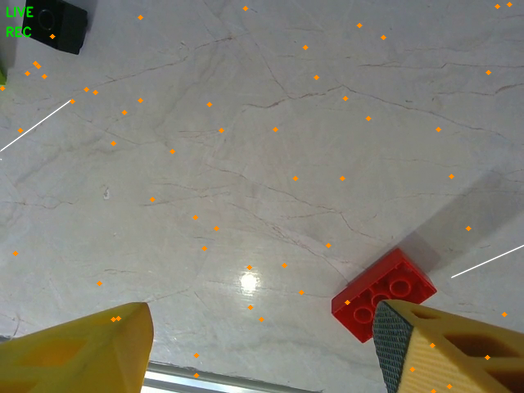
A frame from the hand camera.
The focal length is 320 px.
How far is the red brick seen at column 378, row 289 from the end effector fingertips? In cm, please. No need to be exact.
15 centimeters
